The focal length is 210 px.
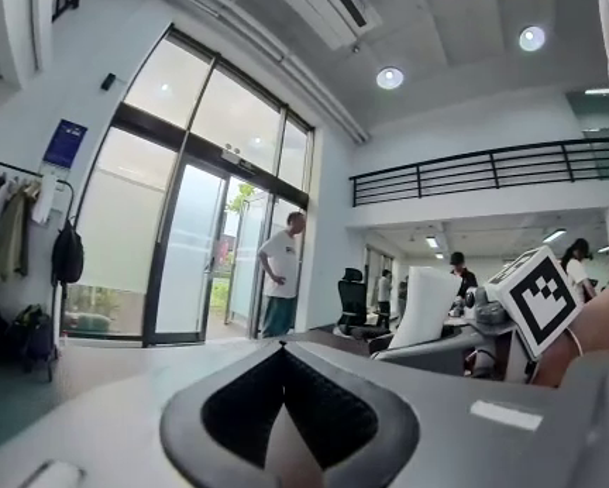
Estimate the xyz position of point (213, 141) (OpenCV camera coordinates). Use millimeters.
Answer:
(-1270, -1458, 2686)

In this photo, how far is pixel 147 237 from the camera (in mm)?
2046

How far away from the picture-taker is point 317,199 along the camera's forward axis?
4079 millimetres

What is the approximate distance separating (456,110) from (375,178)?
239.4cm

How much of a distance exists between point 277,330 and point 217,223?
1599mm

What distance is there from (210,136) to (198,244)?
154.4cm

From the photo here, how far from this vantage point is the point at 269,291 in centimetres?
219.9

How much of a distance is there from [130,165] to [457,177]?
207.76 inches

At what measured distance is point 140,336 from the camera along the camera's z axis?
1925 millimetres

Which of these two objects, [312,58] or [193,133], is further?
[312,58]

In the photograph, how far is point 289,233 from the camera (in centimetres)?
235.3

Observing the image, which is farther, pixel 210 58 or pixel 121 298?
pixel 210 58

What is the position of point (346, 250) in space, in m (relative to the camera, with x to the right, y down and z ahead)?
(0.946, 0.144, 4.837)

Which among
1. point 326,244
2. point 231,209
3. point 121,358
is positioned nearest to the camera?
point 121,358

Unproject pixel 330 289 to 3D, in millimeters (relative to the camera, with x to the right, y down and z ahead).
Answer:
(539, 938, 4330)

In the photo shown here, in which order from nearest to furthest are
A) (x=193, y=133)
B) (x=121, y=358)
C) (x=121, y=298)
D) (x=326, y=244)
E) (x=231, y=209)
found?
(x=121, y=358) → (x=121, y=298) → (x=193, y=133) → (x=231, y=209) → (x=326, y=244)

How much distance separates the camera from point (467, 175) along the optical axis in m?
3.542

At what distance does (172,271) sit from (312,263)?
2.359 meters

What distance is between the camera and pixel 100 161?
160.4 centimetres

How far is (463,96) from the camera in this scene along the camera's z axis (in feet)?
11.545

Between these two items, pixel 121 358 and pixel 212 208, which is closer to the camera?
pixel 121 358

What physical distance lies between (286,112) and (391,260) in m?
5.164

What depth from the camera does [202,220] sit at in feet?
8.489
